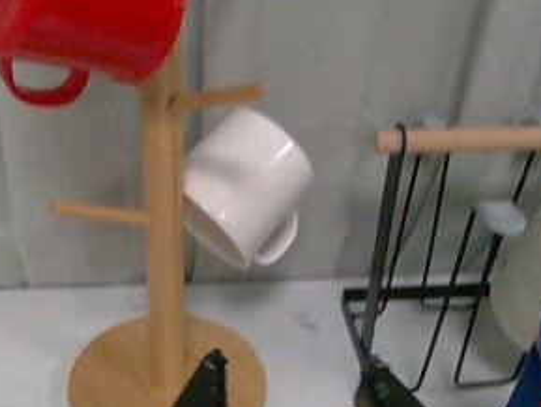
**Question:** Which is closer to the camera if you compare the surface at (x=17, y=139) and the surface at (x=302, y=321)?
**Answer:** The surface at (x=17, y=139).

**Question:** Estimate how far from the lens the surface at (x=98, y=211) is. [mm]
**Answer:** 364 mm.

**Question:** Distance from the surface at (x=424, y=102) to the surface at (x=360, y=0), in mm?
**Answer:** 91 mm.

**Question:** How far does the camera sit from the surface at (x=380, y=169), in mm?
**Answer:** 512 mm.

**Question:** Let me check the distance from the surface at (x=98, y=211) to the surface at (x=17, y=139). [mm]
**Answer:** 115 mm.

**Question:** Work out how far the surface at (x=302, y=143) is from the camera's viewpoint. [mm]
**Answer:** 484 mm.

**Question:** Say how far the surface at (x=380, y=169) is from the surface at (x=302, y=143). [mm]
**Answer:** 63 mm.

